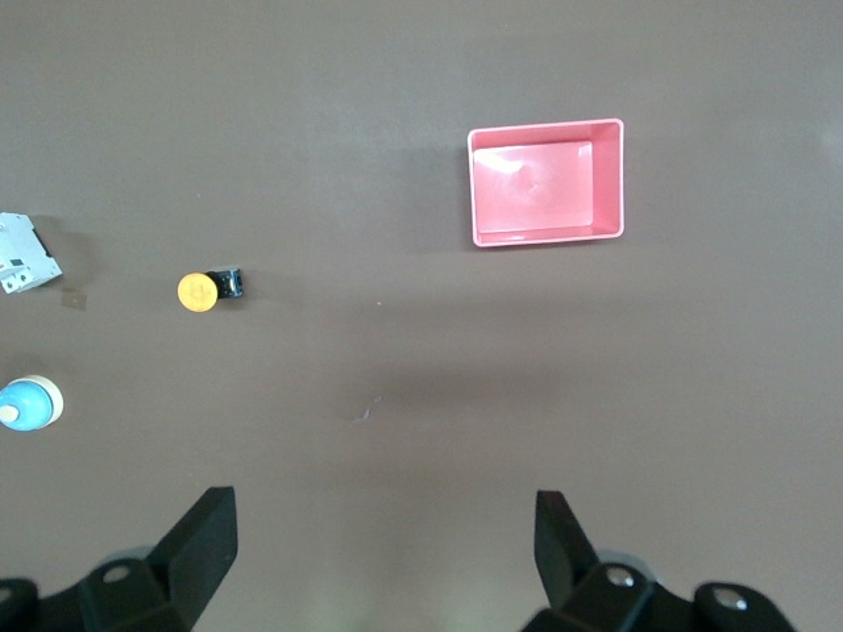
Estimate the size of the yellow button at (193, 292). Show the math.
Actual span ≈ 3.9 cm
Edge pixels: (178, 292), (217, 292)
Span in the image = 217 - 178 = 39 px
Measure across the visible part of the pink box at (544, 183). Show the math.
Actual span ≈ 15.2 cm
Edge pixels: (472, 188), (622, 178)
Span in the image = √((622 - 472)² + (188 - 178)²) = 150 px
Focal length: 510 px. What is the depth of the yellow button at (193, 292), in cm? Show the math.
Distance from the camera = focal length · actual span / span in the image = 510 · 3.9 / 39 = 51.0 cm
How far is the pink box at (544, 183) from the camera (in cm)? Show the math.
Distance from the camera = focal length · actual span / span in the image = 510 · 15.2 / 150 = 51.7 cm
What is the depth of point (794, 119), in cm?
53.1
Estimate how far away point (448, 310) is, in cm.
57.8
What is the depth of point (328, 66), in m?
0.531
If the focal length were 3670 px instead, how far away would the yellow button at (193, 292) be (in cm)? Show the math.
Distance from the camera = focal length · actual span / span in the image = 3670 · 3.9 / 39 = 367.0 cm
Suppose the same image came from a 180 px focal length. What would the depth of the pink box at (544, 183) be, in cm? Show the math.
Distance from the camera = focal length · actual span / span in the image = 180 · 15.2 / 150 = 18.2 cm
